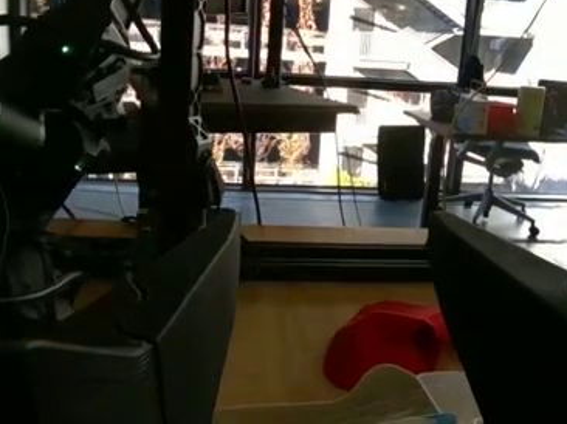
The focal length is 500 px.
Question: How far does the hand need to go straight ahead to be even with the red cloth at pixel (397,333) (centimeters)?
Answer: 26.4cm

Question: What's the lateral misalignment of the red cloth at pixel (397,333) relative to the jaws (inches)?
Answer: 3.2in right

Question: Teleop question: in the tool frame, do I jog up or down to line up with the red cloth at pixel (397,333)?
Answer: down

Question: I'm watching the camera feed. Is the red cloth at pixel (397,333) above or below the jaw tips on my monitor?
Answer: below

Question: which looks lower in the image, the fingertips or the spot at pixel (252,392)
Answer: the spot at pixel (252,392)

